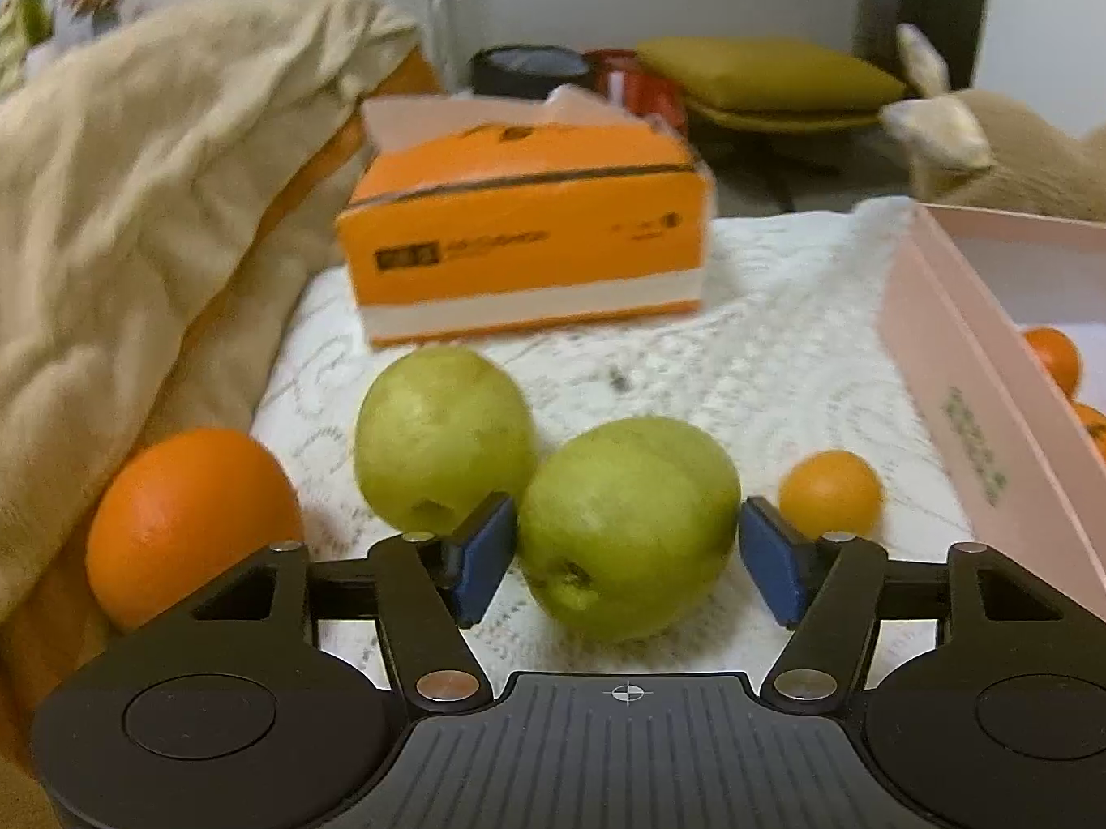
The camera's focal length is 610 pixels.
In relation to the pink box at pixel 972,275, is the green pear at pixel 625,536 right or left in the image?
left
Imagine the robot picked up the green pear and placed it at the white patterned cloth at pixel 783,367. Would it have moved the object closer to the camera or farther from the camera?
farther
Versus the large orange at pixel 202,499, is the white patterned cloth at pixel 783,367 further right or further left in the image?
right
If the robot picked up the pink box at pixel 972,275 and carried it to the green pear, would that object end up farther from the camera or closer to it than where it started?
closer
